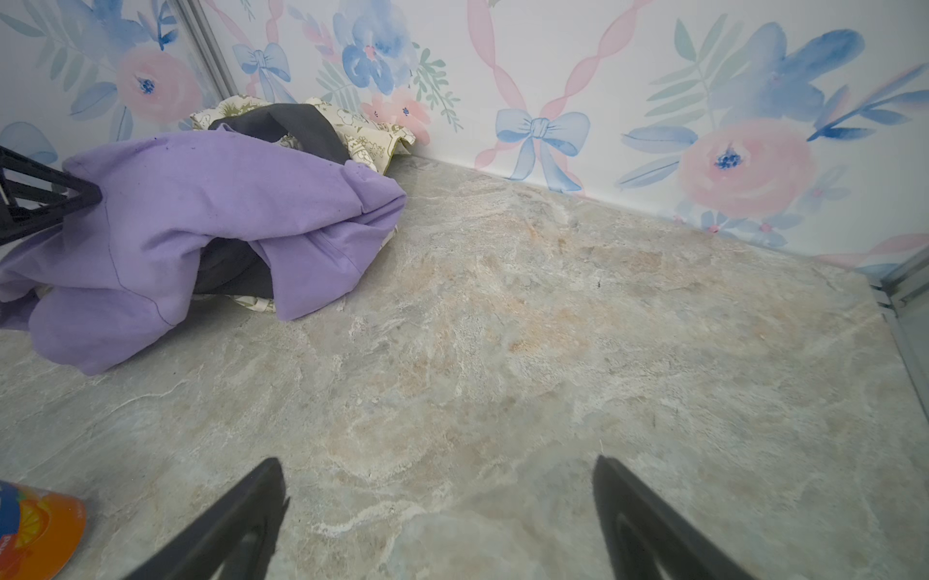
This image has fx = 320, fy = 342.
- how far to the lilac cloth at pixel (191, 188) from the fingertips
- 32.3 cm in a straight line.
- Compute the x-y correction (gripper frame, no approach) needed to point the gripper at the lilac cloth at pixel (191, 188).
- The sideways and vertical offset from the gripper's axis to the lilac cloth at pixel (191, 188) is 21.7 cm left and 3.3 cm up.
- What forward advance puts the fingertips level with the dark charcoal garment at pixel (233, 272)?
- Around 29.1 cm to go.
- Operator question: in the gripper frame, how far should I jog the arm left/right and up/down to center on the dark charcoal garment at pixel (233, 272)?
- Move the gripper 23.9 cm left and 6.8 cm down.
